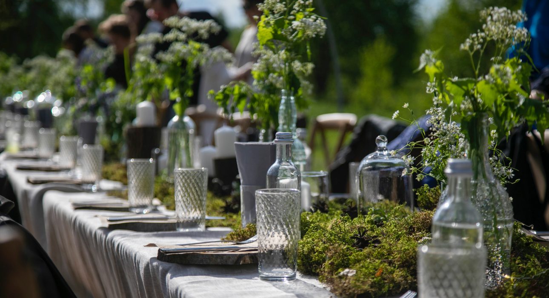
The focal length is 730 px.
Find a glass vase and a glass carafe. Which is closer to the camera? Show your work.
Glass vase: at (490, 204), depth ≈ 106.1 cm
Glass carafe: at (290, 127), depth ≈ 158.8 cm
Compare the depths: 106.1 < 158.8
Answer: glass vase
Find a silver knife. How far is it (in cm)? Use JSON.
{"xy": [202, 250], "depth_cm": 115.9}
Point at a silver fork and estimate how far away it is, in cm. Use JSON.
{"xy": [234, 242], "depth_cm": 122.9}
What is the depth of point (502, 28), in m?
1.078
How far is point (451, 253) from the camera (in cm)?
85.0
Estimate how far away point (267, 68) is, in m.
1.607
